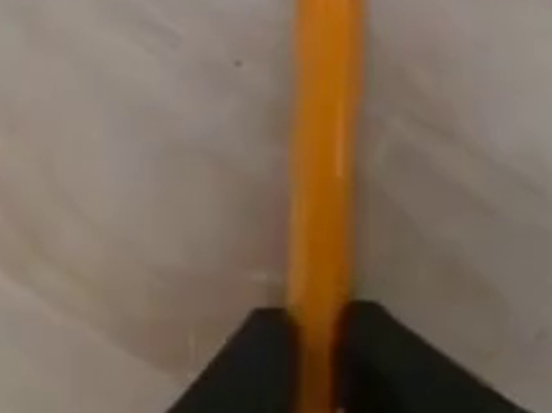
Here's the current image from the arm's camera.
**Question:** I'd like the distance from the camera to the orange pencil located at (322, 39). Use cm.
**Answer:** 9.1 cm

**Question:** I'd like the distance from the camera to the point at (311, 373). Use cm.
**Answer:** 9.7 cm

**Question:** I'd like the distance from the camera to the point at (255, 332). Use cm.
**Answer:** 9.6 cm

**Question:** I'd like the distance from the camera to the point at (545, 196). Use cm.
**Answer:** 9.3 cm

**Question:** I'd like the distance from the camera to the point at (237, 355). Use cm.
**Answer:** 8.8 cm

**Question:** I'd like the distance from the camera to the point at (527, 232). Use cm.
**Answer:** 9.4 cm

